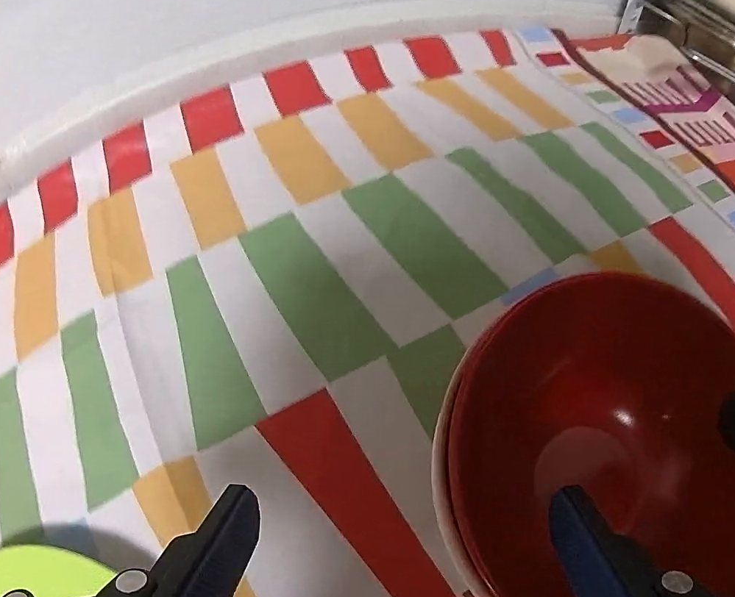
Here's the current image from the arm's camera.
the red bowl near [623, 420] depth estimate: 0.15 m
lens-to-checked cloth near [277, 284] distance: 0.24 m
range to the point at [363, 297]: 0.23 m
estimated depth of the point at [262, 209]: 0.27 m
